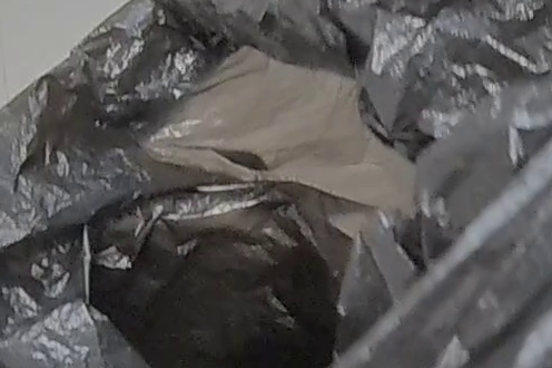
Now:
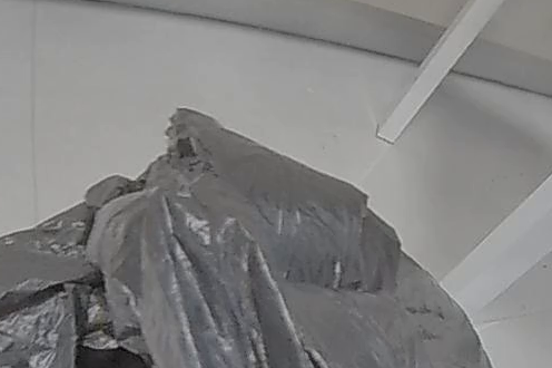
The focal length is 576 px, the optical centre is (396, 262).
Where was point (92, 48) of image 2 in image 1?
[58, 2]
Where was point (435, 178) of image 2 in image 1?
hidden
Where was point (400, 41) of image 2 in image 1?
out of view
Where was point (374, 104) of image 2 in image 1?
hidden
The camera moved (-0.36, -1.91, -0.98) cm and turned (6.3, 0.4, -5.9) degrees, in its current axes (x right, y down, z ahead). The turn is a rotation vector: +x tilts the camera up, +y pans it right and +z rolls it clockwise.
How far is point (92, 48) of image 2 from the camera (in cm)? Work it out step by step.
Same point in image 1: (58, 2)
Lens distortion: too large to triangulate
Depth ~ 55.7 cm
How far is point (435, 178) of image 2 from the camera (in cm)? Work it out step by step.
Same point in image 1: hidden, so can't triangulate
Depth ~ 76.8 cm
